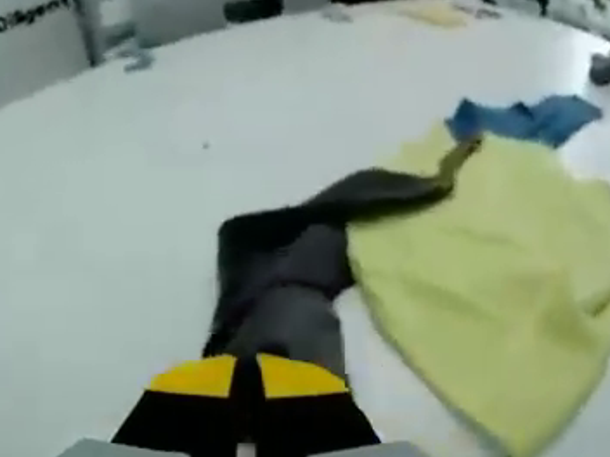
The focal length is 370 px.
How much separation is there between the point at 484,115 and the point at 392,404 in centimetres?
42.8

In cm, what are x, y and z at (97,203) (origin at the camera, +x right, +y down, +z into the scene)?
(-22.3, -2.4, 35.4)

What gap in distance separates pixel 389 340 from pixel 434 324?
33 millimetres

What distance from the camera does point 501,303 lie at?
0.806ft

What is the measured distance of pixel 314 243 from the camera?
11.18 inches

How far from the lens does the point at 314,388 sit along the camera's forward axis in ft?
0.29

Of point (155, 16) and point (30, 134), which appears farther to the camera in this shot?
point (155, 16)

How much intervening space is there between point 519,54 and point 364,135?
2.239ft

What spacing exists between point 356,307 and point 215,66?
60.1 cm

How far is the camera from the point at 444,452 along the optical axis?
0.592 ft

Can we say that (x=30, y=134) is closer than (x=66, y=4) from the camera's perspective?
Yes

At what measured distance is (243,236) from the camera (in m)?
0.28

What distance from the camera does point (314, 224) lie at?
0.987ft

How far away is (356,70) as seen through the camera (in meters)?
0.62

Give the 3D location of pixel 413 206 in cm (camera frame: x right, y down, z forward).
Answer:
(10.1, -1.8, 33.3)

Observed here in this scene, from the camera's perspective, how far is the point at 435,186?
34.4 centimetres

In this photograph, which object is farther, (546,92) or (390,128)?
(546,92)

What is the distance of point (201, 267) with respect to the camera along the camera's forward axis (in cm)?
29.2

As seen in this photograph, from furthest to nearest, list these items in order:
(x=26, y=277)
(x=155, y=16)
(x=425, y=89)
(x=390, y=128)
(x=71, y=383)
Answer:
1. (x=155, y=16)
2. (x=425, y=89)
3. (x=390, y=128)
4. (x=26, y=277)
5. (x=71, y=383)

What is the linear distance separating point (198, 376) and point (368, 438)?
0.153 ft

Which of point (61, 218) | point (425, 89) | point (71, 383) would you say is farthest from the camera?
point (425, 89)

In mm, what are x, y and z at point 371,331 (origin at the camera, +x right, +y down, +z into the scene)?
(48, 71, 247)

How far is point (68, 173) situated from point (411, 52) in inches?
27.66
